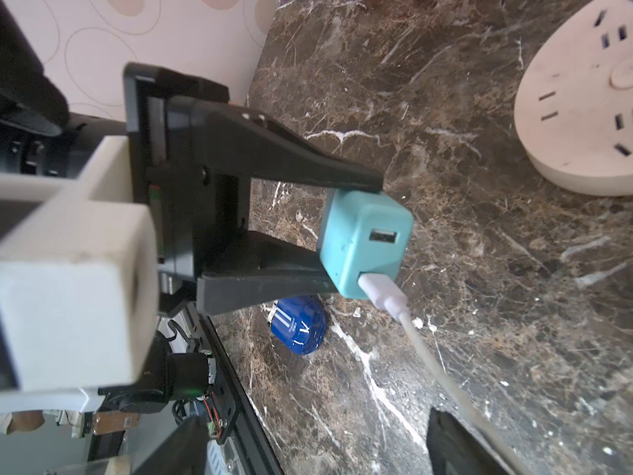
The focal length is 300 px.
**Compute the x-y correction (end-effector frame, no approach) needed to point the gripper at the teal adapter.**
Move 1.8 cm right and 4.8 cm up to align with the teal adapter.

**How far must you still advance to be level with the teal adapter?**
About 4.7 cm, forward only.

